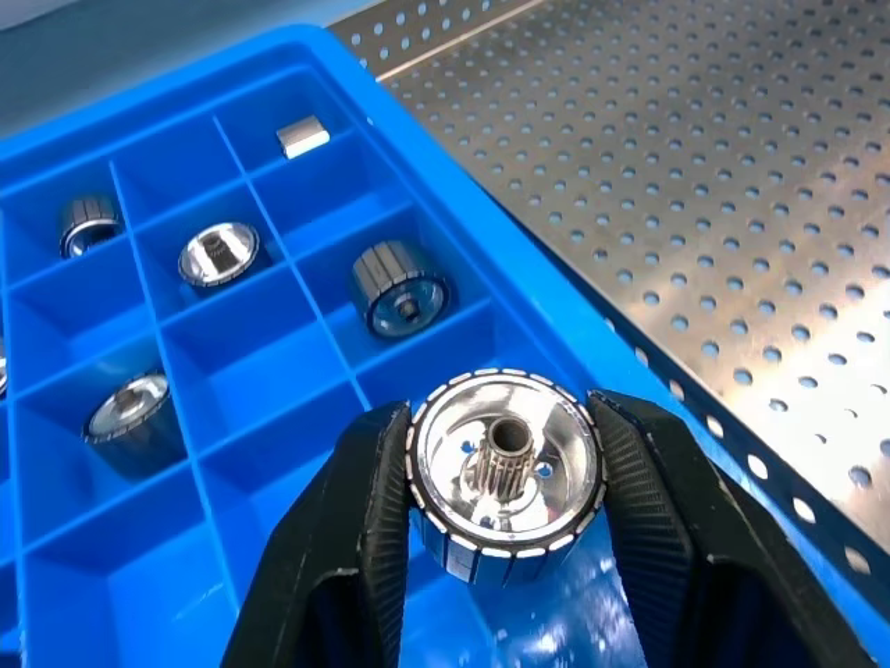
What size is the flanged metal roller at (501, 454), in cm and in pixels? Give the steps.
Physical size ≈ 3.8 cm
Edges: (483, 371), (530, 579)
Size in pixels = √((530 - 483)² + (579 - 371)²) = 213 px
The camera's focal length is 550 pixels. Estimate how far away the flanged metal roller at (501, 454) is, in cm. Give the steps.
Distance = focal length × physical size / size in pixels = 550 × 3.8 / 213 = 9.8 cm
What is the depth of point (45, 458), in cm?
17.0
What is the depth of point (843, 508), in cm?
16.9
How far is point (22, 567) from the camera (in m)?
0.139
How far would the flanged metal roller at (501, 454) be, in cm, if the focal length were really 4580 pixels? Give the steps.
Distance = focal length × physical size / size in pixels = 4580 × 3.8 / 213 = 81.7 cm
